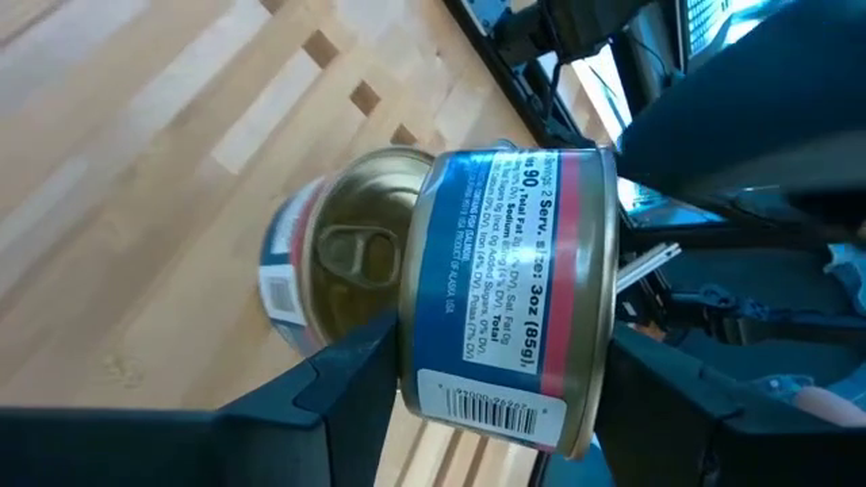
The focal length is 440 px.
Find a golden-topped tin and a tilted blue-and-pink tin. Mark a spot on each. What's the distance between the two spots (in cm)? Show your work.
Golden-topped tin: at (344, 264), depth ≈ 14.0 cm
Tilted blue-and-pink tin: at (508, 292), depth ≈ 8.5 cm
Gap across the image ≈ 4.3 cm
Depth gap = 14.0 - 8.5 = 5.5 cm
Straight-line distance = √(gap across the image² + depth gap²) = √(4.3² + 5.5²) = 7.0 cm
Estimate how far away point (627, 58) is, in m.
0.66
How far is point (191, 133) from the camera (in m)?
0.15
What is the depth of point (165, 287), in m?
0.14
